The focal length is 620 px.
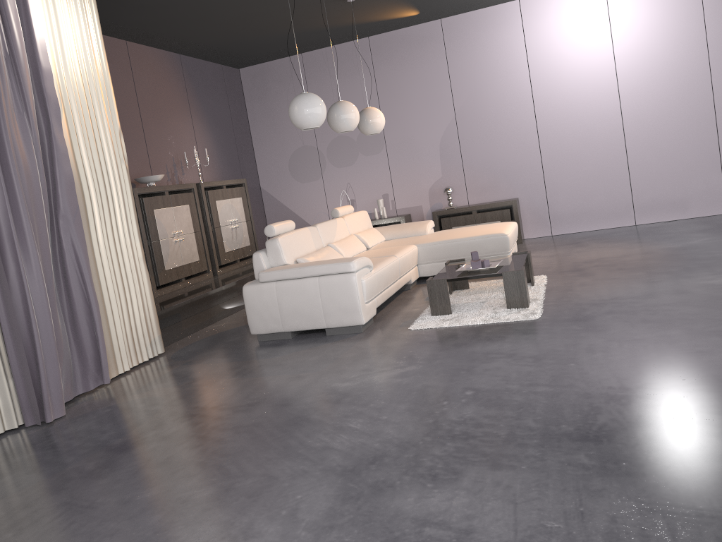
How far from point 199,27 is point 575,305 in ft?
16.0

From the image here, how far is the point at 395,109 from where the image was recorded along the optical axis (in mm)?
8459

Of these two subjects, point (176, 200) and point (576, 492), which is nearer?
point (576, 492)

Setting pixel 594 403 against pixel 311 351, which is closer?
pixel 594 403

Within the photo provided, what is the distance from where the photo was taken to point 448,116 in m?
8.25

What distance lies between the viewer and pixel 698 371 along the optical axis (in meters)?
2.74

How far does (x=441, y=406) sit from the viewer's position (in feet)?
9.29

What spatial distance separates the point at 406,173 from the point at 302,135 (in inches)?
63.6

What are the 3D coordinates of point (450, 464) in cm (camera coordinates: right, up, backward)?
(33, -81, -226)

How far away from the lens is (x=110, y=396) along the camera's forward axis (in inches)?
155

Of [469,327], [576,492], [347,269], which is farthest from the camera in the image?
[347,269]

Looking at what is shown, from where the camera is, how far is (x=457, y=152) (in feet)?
27.2

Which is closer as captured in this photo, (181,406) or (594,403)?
(594,403)

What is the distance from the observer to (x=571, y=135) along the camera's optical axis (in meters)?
7.82

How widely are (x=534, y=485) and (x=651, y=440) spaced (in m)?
0.50

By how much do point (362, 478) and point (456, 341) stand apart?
1721 millimetres

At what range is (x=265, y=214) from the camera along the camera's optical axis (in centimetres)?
929

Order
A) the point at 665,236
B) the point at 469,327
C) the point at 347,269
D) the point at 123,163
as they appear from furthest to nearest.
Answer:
the point at 665,236, the point at 123,163, the point at 347,269, the point at 469,327

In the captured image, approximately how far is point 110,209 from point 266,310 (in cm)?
135

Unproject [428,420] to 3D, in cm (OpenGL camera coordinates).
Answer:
(29, -78, -269)

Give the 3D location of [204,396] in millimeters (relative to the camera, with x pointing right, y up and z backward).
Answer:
(-896, -900, -3585)

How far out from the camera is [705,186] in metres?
7.44

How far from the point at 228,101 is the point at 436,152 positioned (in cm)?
297
